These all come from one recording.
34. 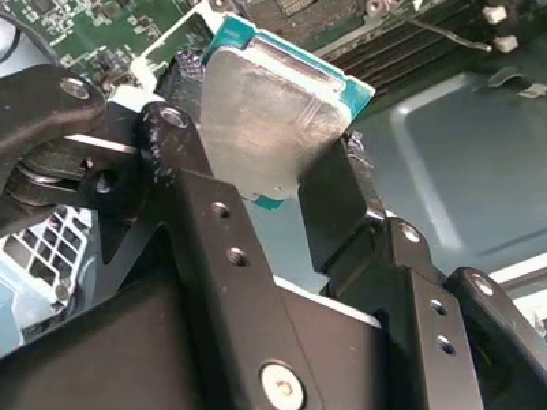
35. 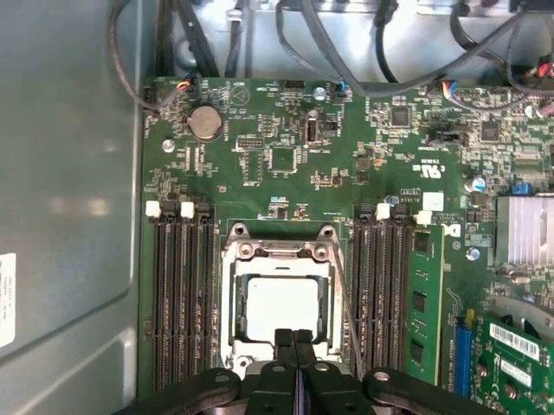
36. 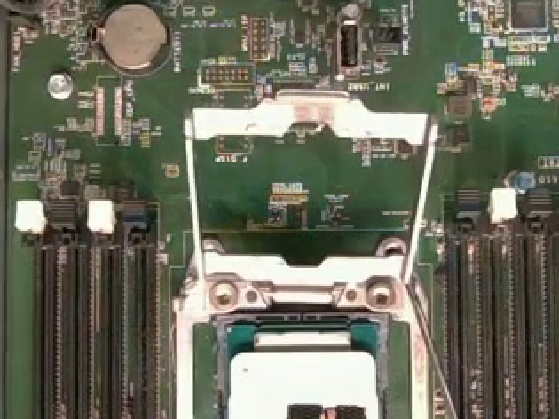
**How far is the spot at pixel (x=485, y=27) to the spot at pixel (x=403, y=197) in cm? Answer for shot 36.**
5.9

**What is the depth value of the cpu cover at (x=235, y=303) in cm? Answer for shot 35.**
21.1

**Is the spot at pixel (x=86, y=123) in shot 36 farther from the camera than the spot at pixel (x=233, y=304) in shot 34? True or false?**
True.

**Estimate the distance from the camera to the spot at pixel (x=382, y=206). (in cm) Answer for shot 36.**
21.6

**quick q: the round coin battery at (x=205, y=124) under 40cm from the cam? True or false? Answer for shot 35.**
True.

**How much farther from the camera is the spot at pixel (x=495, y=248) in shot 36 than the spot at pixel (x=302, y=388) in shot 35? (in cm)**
10.0

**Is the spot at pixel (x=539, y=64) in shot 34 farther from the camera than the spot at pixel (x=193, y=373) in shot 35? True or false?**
True.

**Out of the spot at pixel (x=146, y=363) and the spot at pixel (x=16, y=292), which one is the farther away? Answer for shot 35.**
spot at pixel (x=146, y=363)

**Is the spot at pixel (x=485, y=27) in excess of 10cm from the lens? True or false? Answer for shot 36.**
True.

